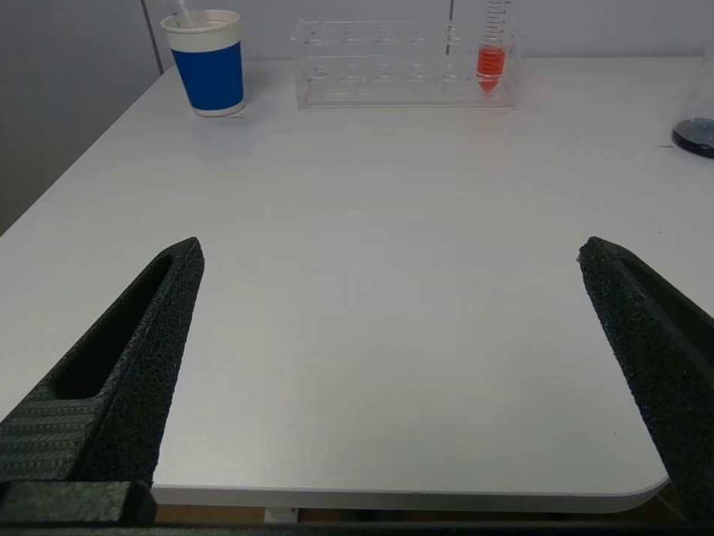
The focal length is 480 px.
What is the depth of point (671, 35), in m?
0.640
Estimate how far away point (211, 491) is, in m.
0.215
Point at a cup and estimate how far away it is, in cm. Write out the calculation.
Pixel: (202, 30)
Edges: (176, 65), (241, 61)
Span in the image = sqrt((241 - 176)**2 + (65 - 61)**2) = 65 px
True span ~ 6.6 cm
Distance = focal length * true span / span in the image = 480 * 6.6 / 65 = 48.7 cm
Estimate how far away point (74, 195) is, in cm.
40.8
